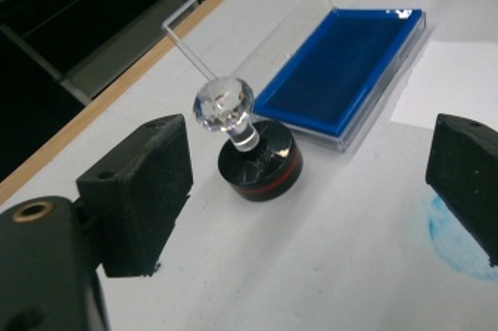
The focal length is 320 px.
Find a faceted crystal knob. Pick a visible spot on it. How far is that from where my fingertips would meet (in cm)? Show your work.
Where the fingertips would meet: pixel (307, 140), depth ~ 10.8 cm
Faceted crystal knob: pixel (224, 99), depth ~ 16.8 cm
Forward = object depth - fingertip depth = 16.8 - 10.8 = 6.0 cm
Right of the fingertips ~ -4.1 cm
Down from the fingertips ~ -2.5 cm
Straight-line distance = sqrt(forward**2 + right**2 + down**2) = sqrt(6.0**2 + (-4.1)**2 + (-2.5)**2) = 7.7 cm
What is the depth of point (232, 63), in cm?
33.4
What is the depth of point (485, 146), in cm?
8.2
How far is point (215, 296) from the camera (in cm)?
17.9
